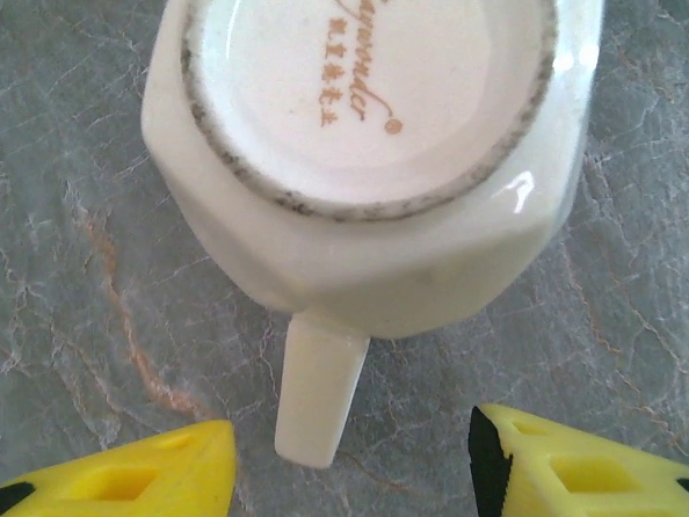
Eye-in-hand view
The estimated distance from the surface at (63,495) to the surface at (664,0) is 22.3 centimetres.
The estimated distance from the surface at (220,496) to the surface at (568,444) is 6.0 centimetres.
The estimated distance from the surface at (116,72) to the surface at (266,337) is 12.2 centimetres.
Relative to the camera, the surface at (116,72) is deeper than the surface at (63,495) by 12.0 centimetres.
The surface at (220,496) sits 8.3 centimetres from the camera.
